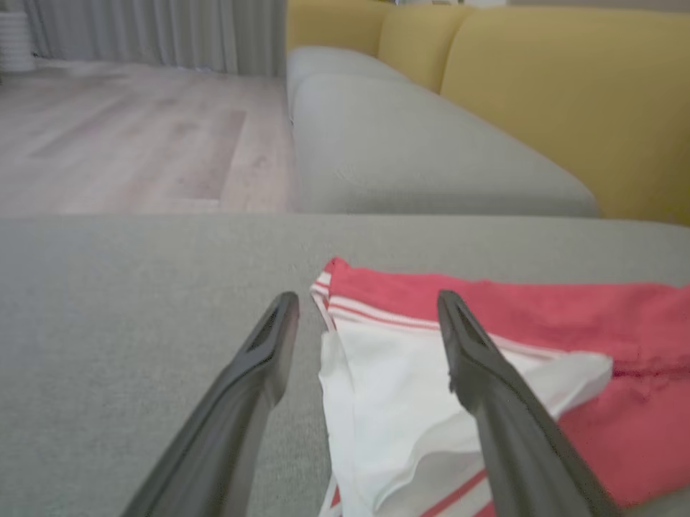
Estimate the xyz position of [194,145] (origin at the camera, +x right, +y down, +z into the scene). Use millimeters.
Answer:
(-661, -498, 1598)

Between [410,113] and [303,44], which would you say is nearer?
[410,113]

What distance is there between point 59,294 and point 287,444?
0.655 ft

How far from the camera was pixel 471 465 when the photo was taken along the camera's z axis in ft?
0.48

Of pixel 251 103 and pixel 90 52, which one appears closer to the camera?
pixel 251 103

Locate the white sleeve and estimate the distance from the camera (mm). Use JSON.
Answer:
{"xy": [403, 401], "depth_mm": 179}

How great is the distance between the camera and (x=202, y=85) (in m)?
2.65

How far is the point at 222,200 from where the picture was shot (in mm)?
1202

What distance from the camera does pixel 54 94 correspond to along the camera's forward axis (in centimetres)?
205.6

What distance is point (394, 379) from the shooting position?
18.9cm

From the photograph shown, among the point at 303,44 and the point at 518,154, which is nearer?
the point at 518,154

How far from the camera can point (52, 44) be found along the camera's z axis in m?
2.90

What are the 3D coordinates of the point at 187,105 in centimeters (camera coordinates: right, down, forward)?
(-91.3, -88.7, 211.0)

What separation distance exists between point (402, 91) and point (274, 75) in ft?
8.18

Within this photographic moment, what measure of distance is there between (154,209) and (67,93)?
1.62m

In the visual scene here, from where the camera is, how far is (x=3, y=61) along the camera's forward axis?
228.1 cm

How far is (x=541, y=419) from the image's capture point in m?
0.06

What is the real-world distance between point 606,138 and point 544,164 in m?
0.13
